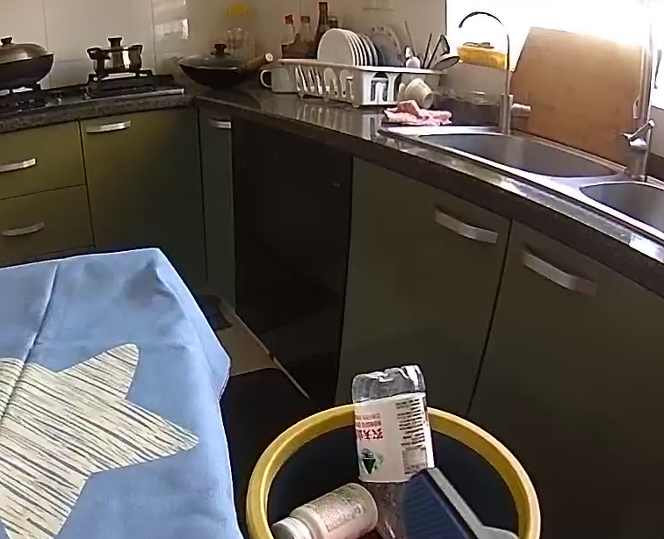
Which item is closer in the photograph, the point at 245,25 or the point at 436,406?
the point at 436,406

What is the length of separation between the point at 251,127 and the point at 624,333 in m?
1.07

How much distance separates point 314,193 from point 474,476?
835mm

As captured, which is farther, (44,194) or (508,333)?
(44,194)

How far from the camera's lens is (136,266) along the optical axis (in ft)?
1.85

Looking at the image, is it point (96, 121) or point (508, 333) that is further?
point (96, 121)

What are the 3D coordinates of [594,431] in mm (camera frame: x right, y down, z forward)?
(367, 198, 647)

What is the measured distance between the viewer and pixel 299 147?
3.969 feet

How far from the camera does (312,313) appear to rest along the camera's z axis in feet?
4.32

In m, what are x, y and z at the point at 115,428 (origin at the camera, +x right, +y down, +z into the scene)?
(-0.153, 0.115, 0.354)

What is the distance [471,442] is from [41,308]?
0.44 metres

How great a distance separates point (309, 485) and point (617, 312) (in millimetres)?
430

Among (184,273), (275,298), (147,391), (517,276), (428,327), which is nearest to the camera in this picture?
(147,391)

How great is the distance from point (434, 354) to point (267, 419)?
0.62m

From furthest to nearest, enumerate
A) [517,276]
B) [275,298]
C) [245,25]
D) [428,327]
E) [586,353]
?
[245,25] → [275,298] → [428,327] → [517,276] → [586,353]

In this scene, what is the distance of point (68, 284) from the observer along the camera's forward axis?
1.725 feet

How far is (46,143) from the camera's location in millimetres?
1472

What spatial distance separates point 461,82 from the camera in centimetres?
142.2

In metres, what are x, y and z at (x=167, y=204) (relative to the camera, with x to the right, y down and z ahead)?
(-0.548, -0.224, 1.759)

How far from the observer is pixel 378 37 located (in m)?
1.66

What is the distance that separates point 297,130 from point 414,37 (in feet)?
2.07

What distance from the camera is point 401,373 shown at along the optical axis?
17.24 inches

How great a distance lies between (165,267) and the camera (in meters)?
0.57
